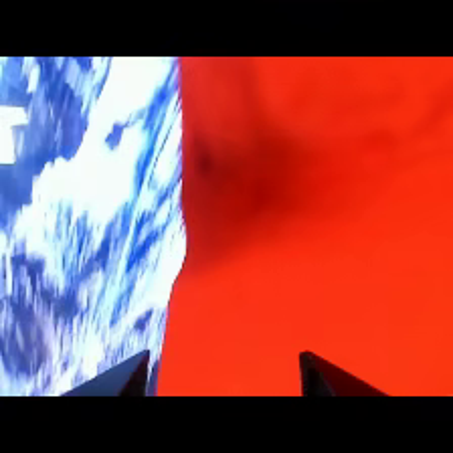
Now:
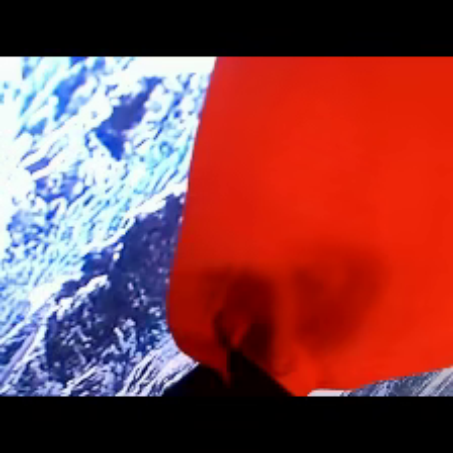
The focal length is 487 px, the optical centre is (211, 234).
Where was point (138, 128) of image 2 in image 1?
[133, 301]
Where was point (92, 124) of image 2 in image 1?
[111, 303]
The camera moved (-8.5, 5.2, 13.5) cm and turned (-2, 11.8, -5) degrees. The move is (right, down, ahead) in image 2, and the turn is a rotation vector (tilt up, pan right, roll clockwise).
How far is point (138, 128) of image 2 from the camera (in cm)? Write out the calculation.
Match in image 1: (133, 301)
Lens distortion: small
Without the rotation = (133, 301) rotated by (2, -11.8, 5) degrees = (20, 275)
Shift in y = 275 − 128 = 147 px
Pixels from centre = 275 − 234 = 41 px
Depth = (focal length × move down − pixels from centre × move ahead) ÷ shift = (487 × 5.2 − 41 × 13.5) ÷ 147 = (2532.4 − 553.5) ÷ 147 = 1978.9 ÷ 147 = 13.5 cm
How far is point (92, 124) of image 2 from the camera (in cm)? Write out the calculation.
Match in image 1: (111, 303)
Lens distortion: small
Without the rotation = (111, 303) rotated by (2, -11.8, 5) degrees = (-4, 276)
Shift in y = 276 − 124 = 152 px
Pixels from centre = 276 − 234 = 42 px
Depth = (focal length × move down − pixels from centre × move ahead) ÷ shift = (487 × 5.2 − 42 × 13.5) ÷ 152 = (2532.4 − 567) ÷ 152 = 1965.4 ÷ 152 = 12.9 cm
